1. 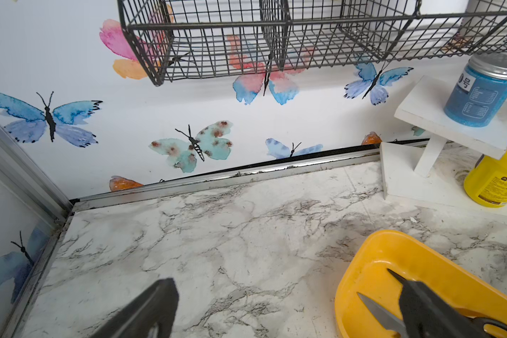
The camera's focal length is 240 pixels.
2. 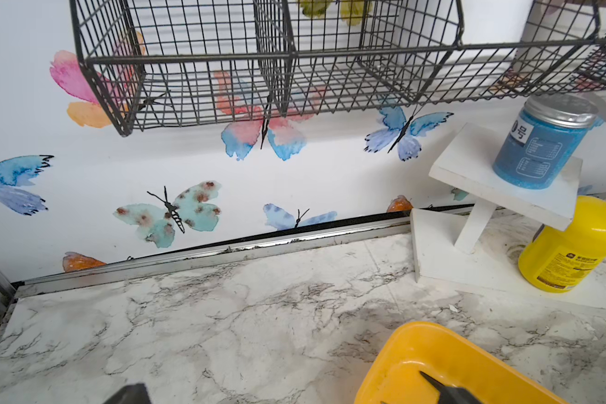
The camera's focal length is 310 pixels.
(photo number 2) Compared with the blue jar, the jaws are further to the left in the image.
